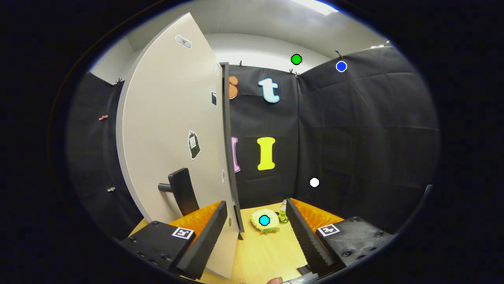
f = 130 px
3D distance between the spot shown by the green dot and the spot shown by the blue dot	70.5 cm
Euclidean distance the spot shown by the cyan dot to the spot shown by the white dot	62.5 cm
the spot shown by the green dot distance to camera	111.3 cm
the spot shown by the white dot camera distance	97.6 cm
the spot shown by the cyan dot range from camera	55.3 cm
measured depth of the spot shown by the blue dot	62.3 cm
